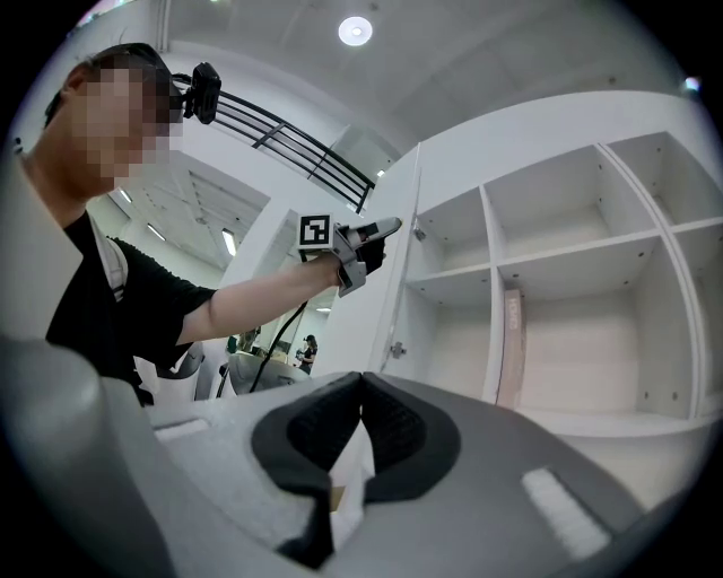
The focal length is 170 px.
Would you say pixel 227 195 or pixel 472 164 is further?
pixel 227 195

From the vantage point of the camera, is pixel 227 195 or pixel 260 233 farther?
pixel 227 195

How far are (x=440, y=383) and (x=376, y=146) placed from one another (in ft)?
13.427

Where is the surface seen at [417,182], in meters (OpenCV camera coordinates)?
(0.475, -0.916, 1.301)

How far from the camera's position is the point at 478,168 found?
2.580 ft

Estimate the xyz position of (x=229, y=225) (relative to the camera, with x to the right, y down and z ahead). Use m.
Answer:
(-2.395, -1.135, 2.521)

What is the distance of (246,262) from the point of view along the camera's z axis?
1281 millimetres

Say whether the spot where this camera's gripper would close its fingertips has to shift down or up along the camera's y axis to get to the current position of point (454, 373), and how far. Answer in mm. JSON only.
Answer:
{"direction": "down", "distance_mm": 245}

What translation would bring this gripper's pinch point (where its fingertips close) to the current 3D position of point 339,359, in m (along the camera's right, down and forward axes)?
(-0.156, 0.455, 1.041)

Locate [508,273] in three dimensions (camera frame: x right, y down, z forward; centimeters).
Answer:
(35.5, -3.4, 33.8)

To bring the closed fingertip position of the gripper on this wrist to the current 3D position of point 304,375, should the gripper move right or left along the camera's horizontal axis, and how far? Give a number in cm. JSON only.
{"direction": "left", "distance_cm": 35.2}

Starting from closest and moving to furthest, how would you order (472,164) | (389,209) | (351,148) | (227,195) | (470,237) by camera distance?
(470,237) < (472,164) < (389,209) < (227,195) < (351,148)

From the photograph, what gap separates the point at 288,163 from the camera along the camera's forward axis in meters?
1.791

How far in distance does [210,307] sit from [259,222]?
1447 mm

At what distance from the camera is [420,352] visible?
1.879 ft

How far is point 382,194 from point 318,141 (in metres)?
1.341

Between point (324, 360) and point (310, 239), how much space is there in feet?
4.126

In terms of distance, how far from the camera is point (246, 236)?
1.291 metres

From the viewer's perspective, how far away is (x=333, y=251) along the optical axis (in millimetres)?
283

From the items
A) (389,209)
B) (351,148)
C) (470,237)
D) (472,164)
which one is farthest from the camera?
(351,148)

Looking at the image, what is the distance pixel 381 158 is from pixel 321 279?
4063 millimetres

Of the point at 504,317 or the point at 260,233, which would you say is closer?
the point at 504,317

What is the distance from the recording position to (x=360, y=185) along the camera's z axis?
236.5cm

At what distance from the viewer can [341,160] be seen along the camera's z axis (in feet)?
7.226

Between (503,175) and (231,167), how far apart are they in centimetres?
209.2

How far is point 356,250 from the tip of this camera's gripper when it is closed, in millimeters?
246

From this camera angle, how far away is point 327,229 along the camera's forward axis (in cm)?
27.1
